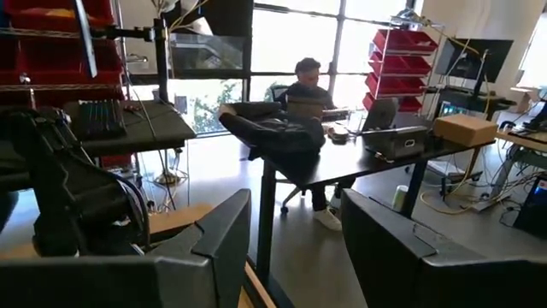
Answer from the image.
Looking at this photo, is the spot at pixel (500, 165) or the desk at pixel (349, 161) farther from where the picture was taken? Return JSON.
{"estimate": "spot at pixel (500, 165)"}
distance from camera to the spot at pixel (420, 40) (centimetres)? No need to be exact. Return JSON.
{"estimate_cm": 429}
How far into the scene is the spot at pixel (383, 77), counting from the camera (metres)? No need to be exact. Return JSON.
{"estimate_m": 4.28}
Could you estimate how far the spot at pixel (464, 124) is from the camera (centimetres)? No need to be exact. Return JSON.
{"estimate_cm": 162}
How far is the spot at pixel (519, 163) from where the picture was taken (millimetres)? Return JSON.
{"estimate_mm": 2654}
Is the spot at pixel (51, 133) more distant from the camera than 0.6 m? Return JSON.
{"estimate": false}
